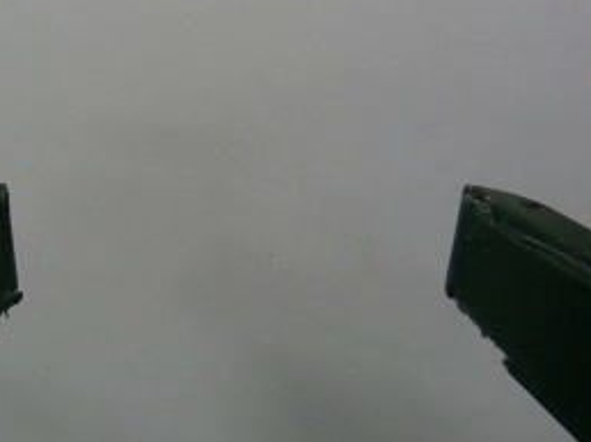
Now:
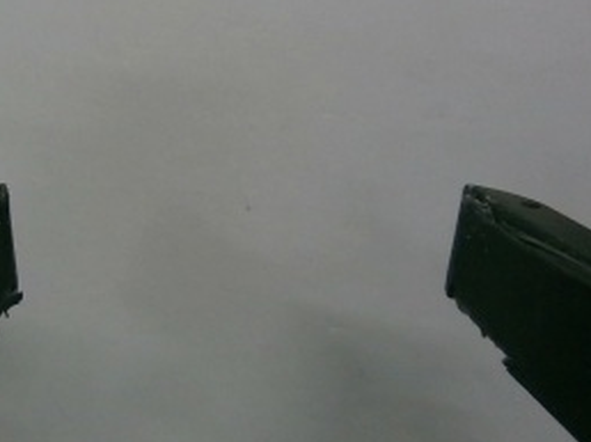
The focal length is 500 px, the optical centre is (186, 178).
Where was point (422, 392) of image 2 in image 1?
[435, 429]
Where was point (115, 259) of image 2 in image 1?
[149, 301]
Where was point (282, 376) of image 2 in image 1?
[303, 412]
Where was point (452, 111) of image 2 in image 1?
[459, 163]
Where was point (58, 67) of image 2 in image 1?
[96, 124]
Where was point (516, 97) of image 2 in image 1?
[519, 150]
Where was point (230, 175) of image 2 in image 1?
[253, 223]
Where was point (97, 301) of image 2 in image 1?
[132, 339]
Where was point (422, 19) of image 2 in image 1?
[429, 77]
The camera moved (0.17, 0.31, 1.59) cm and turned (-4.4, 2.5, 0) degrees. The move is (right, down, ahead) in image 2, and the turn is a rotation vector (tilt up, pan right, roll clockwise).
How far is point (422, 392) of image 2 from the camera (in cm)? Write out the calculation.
In image 1: (435, 429)
Lens distortion: small
With the camera's turn undone = (435, 429) rotated by (4.4, -2.5, 0) degrees = (400, 378)
Disparity in x = 400 - 422 = -22 px
Pixels from centre = 400 - 186 = 214 px
Depth = (focal length * move right - pixels from centre * move ahead) / disparity = (500 * 0.17 - 214 * 1.59) / (-22) = (85 - 340.26) / (-22) = -255.26 / (-22) = 11.6 cm
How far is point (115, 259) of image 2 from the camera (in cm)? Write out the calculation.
In image 1: (149, 301)
Lens distortion: small
With the camera's turn undone = (149, 301) rotated by (4.4, -2.5, 0) degrees = (128, 261)
Disparity in x = 128 - 115 = 13 px
Pixels from centre = 128 - 186 = -58 px
Depth = (focal length * move right - pixels from centre * move ahead) / disparity = (500 * 0.17 - (-58) * 1.59) / 13 = (85 - (-92.22)) / 13 = 177.22 / 13 = 13.6 cm
